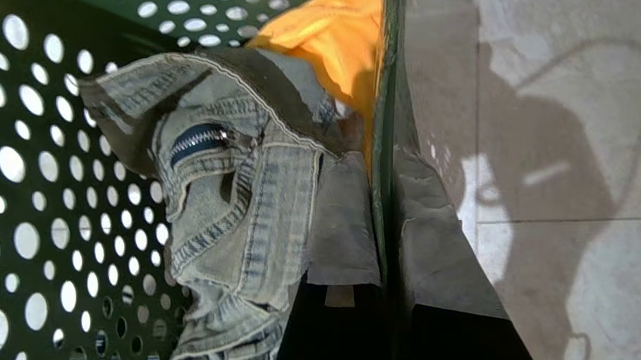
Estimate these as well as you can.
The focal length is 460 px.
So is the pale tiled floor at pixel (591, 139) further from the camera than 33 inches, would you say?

no

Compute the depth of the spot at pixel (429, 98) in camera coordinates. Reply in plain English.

Somewhere near 26.1 inches.

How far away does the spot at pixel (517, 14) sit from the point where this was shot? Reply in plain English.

24.7 inches from the camera.

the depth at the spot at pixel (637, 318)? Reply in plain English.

The depth is 26.8 inches.

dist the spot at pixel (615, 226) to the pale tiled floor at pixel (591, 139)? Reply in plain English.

About 5.6 inches.

